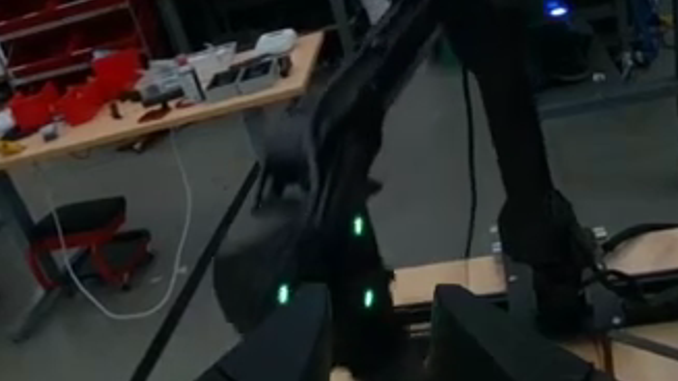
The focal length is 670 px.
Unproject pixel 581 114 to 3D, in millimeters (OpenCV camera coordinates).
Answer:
(1193, -371, 3320)

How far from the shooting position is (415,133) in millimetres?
3729

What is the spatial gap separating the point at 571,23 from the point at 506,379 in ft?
12.035

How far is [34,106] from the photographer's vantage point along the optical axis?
2741 mm

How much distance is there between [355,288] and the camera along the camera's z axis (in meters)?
0.505

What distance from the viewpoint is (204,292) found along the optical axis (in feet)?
9.220

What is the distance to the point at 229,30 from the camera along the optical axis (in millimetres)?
4980

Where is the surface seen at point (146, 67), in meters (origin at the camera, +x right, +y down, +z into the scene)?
(-0.855, -0.545, 2.974)

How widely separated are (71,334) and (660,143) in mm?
2629

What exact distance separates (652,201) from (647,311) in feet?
6.327

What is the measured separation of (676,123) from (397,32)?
285.4 centimetres

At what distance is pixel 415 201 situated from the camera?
10.039ft

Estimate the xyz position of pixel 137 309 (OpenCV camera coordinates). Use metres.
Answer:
(-0.858, 0.509, 2.839)

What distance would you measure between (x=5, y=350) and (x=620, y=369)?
2786 millimetres

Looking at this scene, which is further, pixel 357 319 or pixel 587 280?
pixel 587 280

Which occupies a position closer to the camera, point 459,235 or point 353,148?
point 353,148

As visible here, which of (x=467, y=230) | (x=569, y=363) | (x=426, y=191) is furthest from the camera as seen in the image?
(x=426, y=191)

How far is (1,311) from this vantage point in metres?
3.156

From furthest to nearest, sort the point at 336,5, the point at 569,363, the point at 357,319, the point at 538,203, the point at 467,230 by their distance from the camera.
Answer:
the point at 336,5 > the point at 467,230 > the point at 538,203 > the point at 357,319 > the point at 569,363

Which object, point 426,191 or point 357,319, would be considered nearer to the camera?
point 357,319

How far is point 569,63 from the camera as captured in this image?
11.389ft

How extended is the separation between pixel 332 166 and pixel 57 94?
8.753ft

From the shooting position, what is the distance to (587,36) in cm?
344.4
